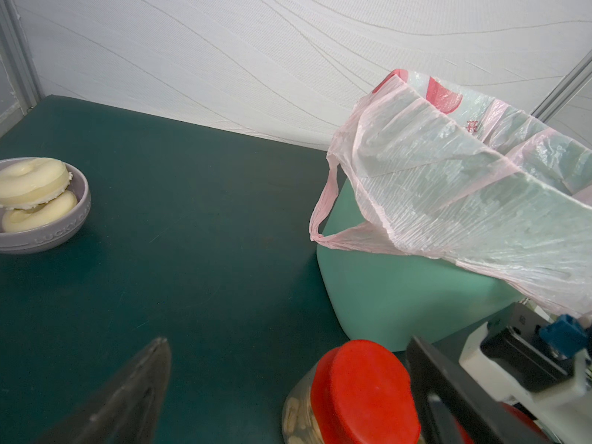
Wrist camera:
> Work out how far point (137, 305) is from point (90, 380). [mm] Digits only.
72
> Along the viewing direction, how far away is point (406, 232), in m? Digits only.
0.193
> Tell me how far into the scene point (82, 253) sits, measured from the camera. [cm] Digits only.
29.2
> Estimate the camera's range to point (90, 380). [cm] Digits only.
22.4
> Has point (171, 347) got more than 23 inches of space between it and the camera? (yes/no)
No
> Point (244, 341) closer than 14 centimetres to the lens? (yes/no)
No
